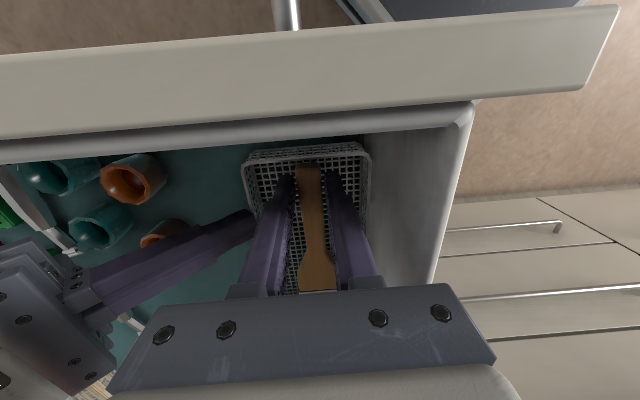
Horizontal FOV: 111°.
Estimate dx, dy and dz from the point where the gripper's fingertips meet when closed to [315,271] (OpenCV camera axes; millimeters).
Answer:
(4, 77, 35)

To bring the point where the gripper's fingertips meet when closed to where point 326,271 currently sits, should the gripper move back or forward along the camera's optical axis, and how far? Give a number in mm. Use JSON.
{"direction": "forward", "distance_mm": 36}

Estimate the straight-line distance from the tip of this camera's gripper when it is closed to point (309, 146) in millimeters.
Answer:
38

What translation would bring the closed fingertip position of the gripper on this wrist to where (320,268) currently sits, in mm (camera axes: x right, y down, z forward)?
(8, 74, 33)

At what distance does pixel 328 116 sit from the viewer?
0.214ft

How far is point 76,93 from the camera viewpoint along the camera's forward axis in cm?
5.3

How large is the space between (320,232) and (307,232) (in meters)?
0.010

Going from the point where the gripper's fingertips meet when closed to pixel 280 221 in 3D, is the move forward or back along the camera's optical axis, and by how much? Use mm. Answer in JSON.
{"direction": "back", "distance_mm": 56}

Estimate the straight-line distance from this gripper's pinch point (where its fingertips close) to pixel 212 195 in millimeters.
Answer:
102

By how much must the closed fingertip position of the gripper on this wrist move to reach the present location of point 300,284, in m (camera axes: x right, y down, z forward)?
(-0.011, 0.092, 0.044)

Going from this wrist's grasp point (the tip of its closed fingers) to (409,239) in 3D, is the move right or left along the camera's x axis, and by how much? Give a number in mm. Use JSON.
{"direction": "right", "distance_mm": 51}

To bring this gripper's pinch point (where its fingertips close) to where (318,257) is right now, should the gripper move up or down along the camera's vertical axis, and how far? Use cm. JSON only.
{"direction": "down", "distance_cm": 6.2}

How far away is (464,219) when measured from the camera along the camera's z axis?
23.02 inches

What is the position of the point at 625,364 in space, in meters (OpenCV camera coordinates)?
(0.400, 0.215, 0.293)

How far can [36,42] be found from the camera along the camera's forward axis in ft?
1.669

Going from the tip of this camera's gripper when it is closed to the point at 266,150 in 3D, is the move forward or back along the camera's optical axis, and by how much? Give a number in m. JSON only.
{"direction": "forward", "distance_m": 0.020}

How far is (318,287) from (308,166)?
4.90 inches

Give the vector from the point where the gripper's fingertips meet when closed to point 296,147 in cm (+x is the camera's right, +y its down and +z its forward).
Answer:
(-1.2, -3.2, 2.1)

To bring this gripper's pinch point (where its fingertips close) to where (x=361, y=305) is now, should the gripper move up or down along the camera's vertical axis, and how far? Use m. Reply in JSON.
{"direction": "down", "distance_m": 0.040}
